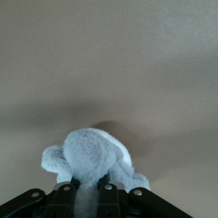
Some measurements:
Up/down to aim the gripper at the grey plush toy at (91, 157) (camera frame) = up
